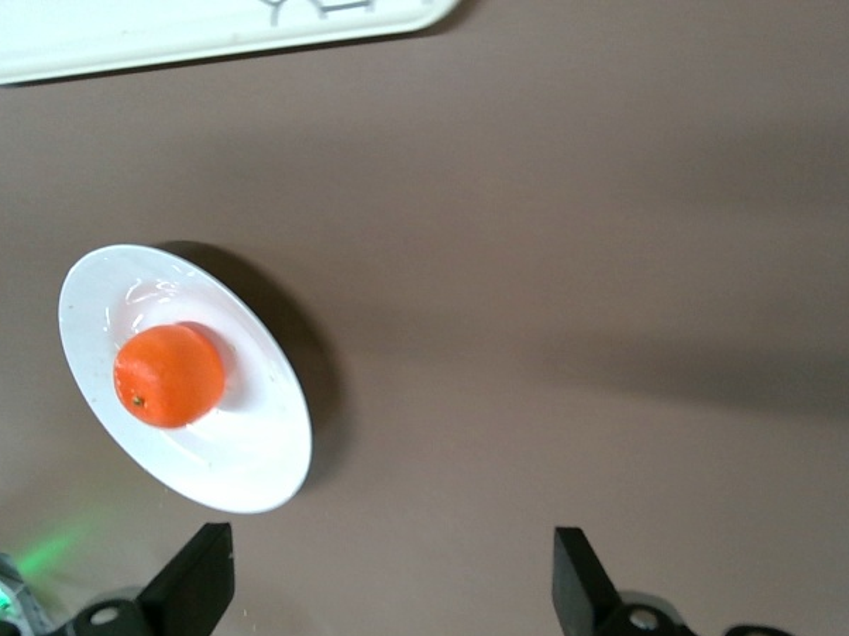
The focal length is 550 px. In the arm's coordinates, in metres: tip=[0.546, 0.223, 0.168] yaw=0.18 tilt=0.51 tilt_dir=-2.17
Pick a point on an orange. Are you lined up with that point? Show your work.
Orange: pixel (168, 367)
Going straight down, the gripper lands at: (523, 316)
Error right in the image: about -0.226 m
Error up in the image: about -0.053 m
Image right, in the arm's axes = (cos(yaw), sin(yaw)) = (cos(0.18), sin(0.18)) = (0.984, 0.179)
Image up, in the arm's axes = (-sin(yaw), cos(yaw)) = (-0.179, 0.984)
Move = error right * image right + error up * image up = -0.226 * (0.984, 0.179) + (-0.053) * (-0.179, 0.984) = (-0.213, -0.093) m
Target = tip + move = (0.546, 0.223) + (-0.213, -0.093) = (0.333, 0.130) m
Length of the move = sqrt((-0.213)^2 + (-0.093)^2) = 0.232 m
Lined up (within 0.02 m)? 0.232 >= 0.02, so no
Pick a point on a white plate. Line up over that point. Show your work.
White plate: pixel (240, 459)
Going straight down, the gripper lands at: (523, 316)
Error right in the image: about -0.217 m
Error up in the image: about -0.156 m
Image right, in the arm's axes = (cos(yaw), sin(yaw)) = (cos(0.18), sin(0.18)) = (0.984, 0.179)
Image up, in the arm's axes = (-sin(yaw), cos(yaw)) = (-0.179, 0.984)
Move = error right * image right + error up * image up = -0.217 * (0.984, 0.179) + (-0.156) * (-0.179, 0.984) = (-0.186, -0.192) m
Target = tip + move = (0.546, 0.223) + (-0.186, -0.192) = (0.360, 0.031) m
Length of the move = sqrt((-0.186)^2 + (-0.192)^2) = 0.267 m
Lined up before the move (within 0.02 m)? 0.267 >= 0.02, so no
